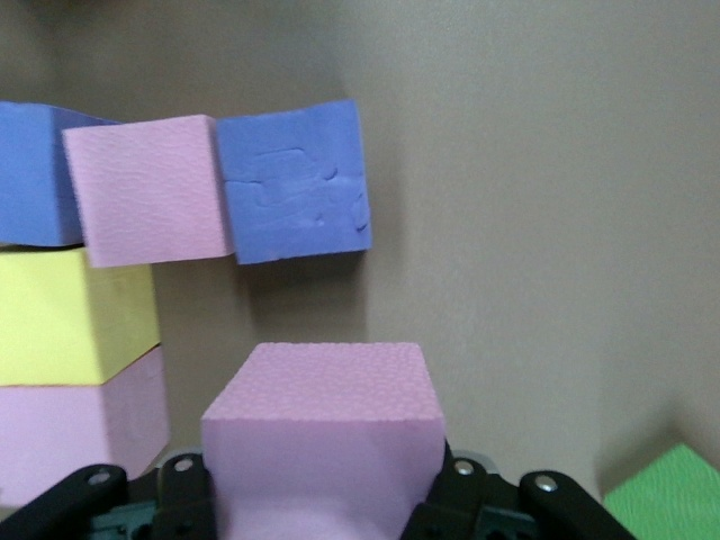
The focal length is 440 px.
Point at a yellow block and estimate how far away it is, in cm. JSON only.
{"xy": [69, 315], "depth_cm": 19.6}
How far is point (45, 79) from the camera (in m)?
0.23
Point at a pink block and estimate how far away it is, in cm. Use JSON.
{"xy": [78, 421], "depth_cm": 20.6}
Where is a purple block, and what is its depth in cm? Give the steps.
Location: (291, 179)
Endpoints: (285, 113), (303, 256)
Size in the image = sqrt((303 - 285)^2 + (256 - 113)^2) = 144 px
Real size: about 5.9 cm
Depth = focal length * real size / size in the image = 440 * 5.9 / 144 = 18.0 cm
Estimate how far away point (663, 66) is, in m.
0.22
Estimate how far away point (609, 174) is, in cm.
23.5
